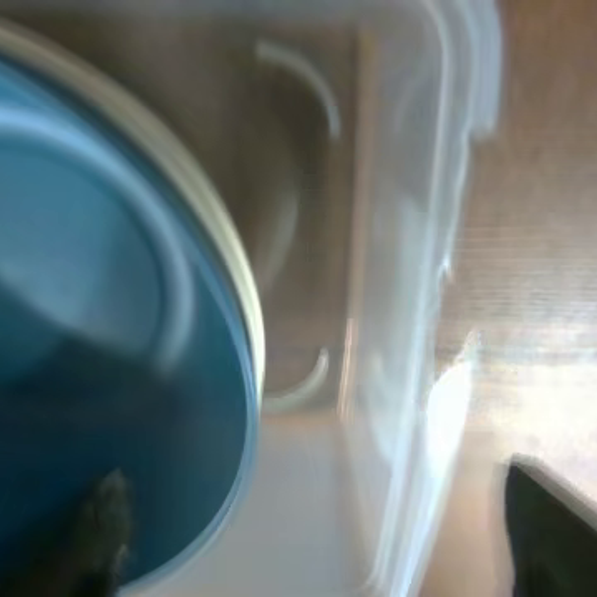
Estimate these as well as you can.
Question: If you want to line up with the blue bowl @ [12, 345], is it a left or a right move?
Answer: left

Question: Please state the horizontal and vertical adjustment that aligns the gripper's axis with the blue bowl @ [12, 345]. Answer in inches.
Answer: left by 4.2 inches and down by 1.1 inches

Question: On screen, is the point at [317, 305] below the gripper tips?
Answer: no

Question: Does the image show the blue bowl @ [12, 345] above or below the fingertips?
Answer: above

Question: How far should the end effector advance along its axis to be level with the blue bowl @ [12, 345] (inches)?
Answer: 3.9 inches

